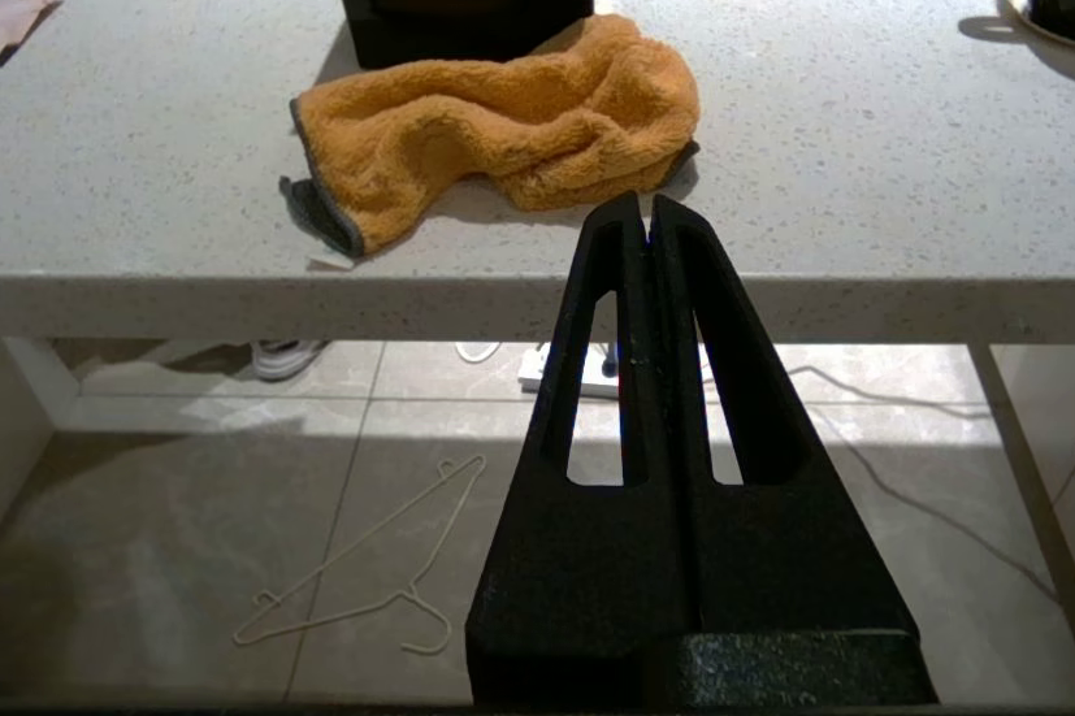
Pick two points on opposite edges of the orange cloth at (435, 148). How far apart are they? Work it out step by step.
True span ≈ 18.4 cm
Edges: (284, 185), (694, 85)
Apparent span = √((694 − 284)² + (185 − 85)²) = 422 px
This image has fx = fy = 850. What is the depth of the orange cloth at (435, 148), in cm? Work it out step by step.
Distance from the camera = focal length × true span / apparent span = 850 × 18.4 / 422 = 37.1 cm
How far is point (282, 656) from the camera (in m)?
1.05
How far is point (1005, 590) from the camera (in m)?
1.08
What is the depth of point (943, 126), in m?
0.40
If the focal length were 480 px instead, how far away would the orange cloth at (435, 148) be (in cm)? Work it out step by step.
Distance from the camera = focal length × true span / apparent span = 480 × 18.4 / 422 = 20.9 cm
